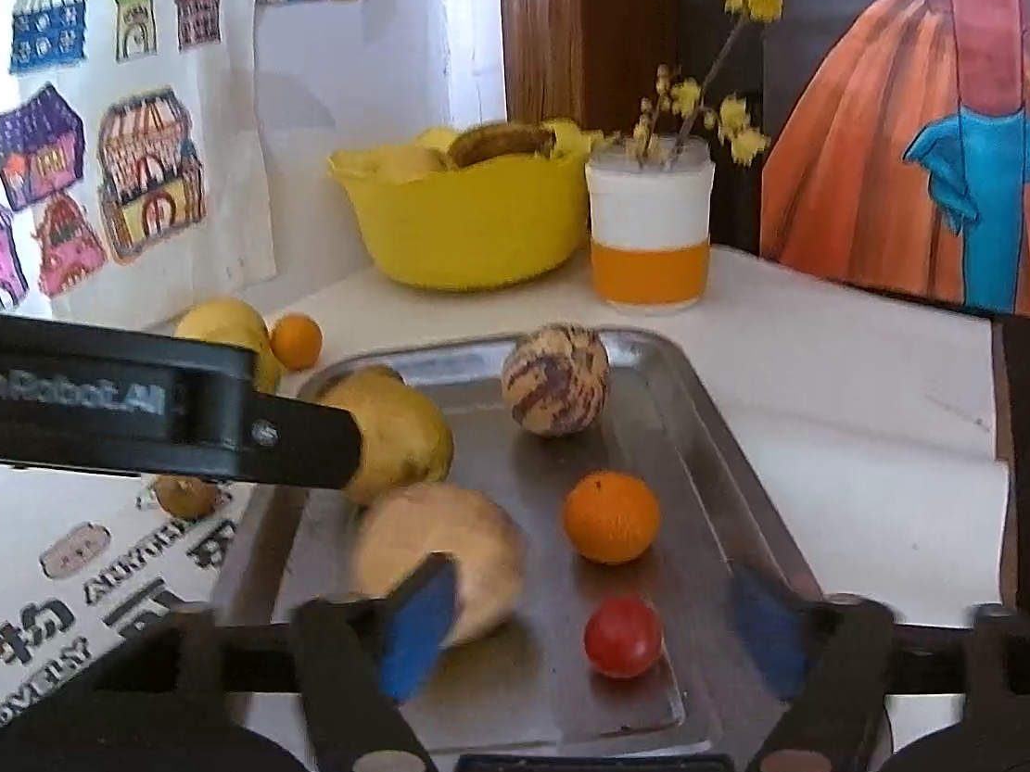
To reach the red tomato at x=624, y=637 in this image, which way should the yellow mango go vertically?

Down.

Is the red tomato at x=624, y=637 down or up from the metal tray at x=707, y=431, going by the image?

Down.

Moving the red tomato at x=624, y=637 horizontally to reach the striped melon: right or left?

Left.

